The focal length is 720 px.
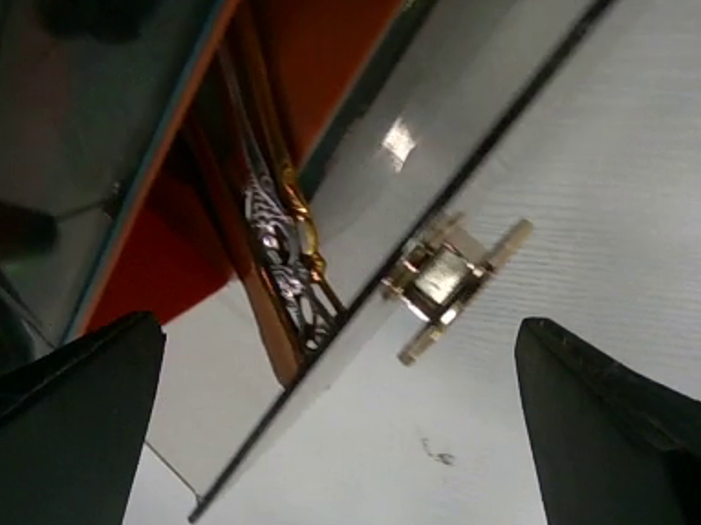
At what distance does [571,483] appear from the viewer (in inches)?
4.42

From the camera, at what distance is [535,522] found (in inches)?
12.24

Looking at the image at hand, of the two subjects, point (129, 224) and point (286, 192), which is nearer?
point (129, 224)

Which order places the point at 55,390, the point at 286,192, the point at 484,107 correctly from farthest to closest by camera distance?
the point at 484,107, the point at 286,192, the point at 55,390

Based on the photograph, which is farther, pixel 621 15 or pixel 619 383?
pixel 621 15

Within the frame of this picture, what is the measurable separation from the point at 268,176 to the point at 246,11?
0.143 feet

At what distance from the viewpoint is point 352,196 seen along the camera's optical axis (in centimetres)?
29.7

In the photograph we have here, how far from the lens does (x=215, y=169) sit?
0.675 ft

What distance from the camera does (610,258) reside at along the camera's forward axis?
0.25 meters

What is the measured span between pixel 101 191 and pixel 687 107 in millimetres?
184

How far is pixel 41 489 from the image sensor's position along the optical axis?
97mm

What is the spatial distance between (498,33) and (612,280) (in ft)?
0.32

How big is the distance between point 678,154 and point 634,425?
168mm

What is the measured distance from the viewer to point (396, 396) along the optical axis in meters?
0.32

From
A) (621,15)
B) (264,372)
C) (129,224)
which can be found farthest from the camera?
(264,372)

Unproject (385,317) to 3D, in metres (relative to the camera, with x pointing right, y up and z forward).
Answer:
(0.015, -0.024, 0.310)

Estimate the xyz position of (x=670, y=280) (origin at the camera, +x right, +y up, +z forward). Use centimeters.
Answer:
(11.1, -0.6, 24.5)

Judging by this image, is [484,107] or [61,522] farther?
[484,107]

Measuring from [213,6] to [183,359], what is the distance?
1.000 feet

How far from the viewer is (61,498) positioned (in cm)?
10.4

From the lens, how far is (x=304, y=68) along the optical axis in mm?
182

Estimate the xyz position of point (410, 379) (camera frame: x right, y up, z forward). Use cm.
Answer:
(2.7, -5.2, 31.7)

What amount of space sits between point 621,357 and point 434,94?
0.12 m
